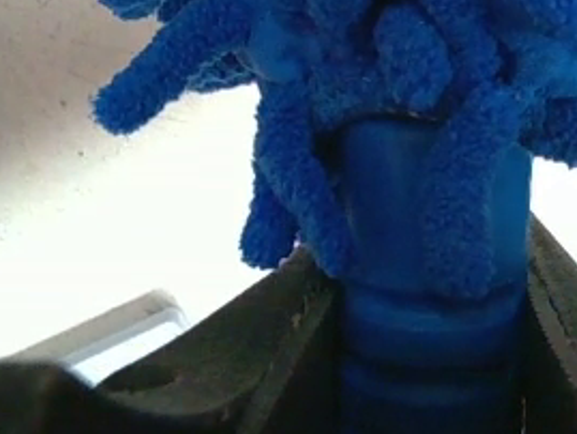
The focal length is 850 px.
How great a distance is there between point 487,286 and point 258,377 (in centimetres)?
3.5

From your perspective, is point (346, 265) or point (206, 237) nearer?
point (346, 265)

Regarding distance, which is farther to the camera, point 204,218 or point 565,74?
point 204,218

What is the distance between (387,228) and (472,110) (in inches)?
0.73

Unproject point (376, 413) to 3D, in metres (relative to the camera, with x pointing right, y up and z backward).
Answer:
(0.011, -0.024, -0.106)

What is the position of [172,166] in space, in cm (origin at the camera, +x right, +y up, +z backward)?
(-3.4, 1.6, -26.5)

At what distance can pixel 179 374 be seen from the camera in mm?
81

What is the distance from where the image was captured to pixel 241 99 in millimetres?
262

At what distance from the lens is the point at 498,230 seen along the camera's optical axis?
10.1cm

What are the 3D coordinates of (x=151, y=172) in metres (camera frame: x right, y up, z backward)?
(-0.040, 0.014, -0.266)

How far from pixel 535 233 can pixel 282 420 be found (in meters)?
0.067

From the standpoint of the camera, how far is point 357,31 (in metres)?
0.094

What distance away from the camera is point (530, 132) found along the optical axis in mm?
98

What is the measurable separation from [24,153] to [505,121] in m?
0.198

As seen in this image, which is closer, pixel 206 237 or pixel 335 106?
pixel 335 106

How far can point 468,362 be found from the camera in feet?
0.336

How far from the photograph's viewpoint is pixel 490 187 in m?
0.096

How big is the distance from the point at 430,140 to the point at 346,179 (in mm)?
12

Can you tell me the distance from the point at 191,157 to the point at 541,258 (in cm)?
16.8

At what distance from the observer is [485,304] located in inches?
4.02

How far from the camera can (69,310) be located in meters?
0.275
